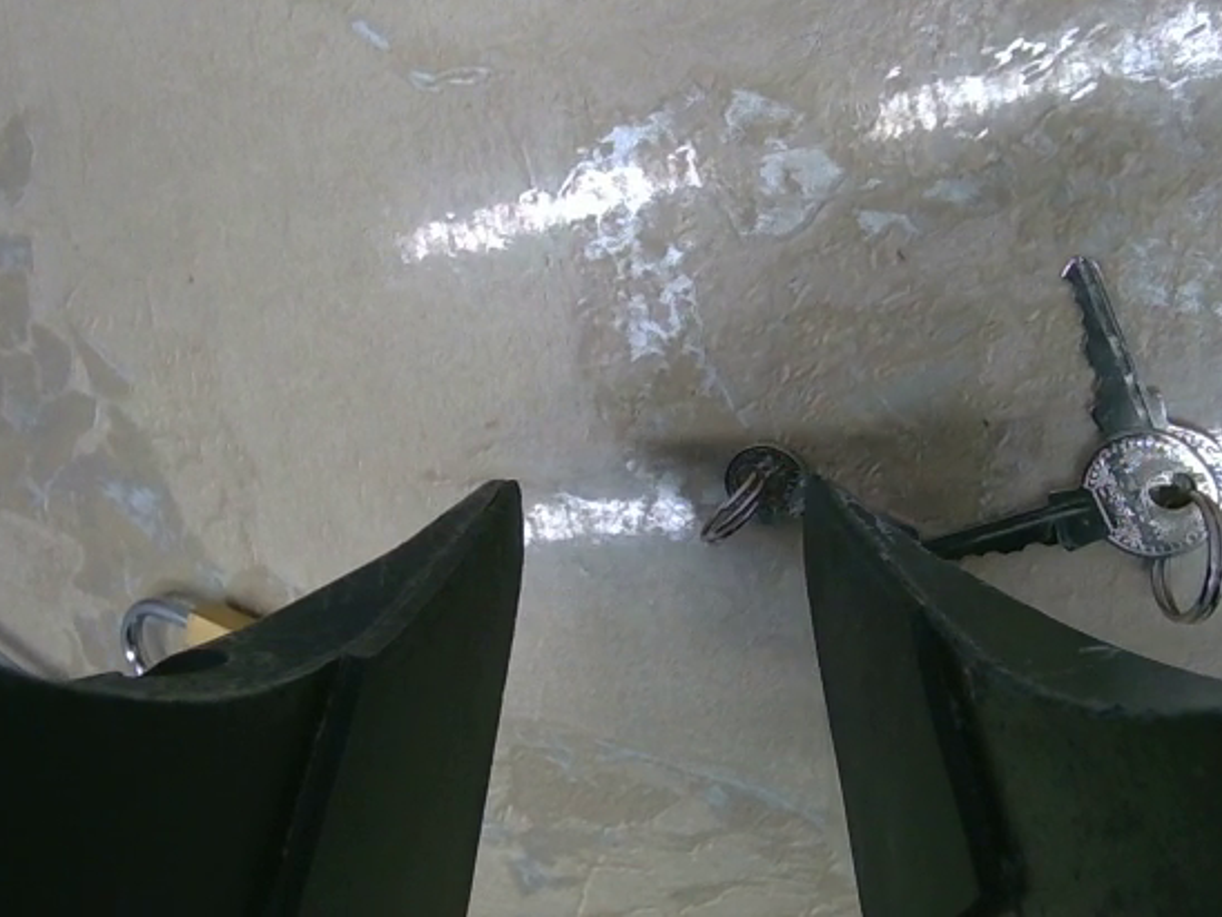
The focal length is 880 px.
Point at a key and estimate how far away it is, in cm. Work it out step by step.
Position in the image: (1124, 404)
Edge pixels: (1090, 260), (1133, 431)
Apparent size = √((1133 − 1090)² + (431 − 260)²) = 176 px
True size ≈ 2.7 cm
Depth = focal length × true size / apparent size = 880 × 2.7 / 176 = 13.5 cm
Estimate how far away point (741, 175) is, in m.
0.147
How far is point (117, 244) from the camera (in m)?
0.207
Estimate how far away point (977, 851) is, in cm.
6.7
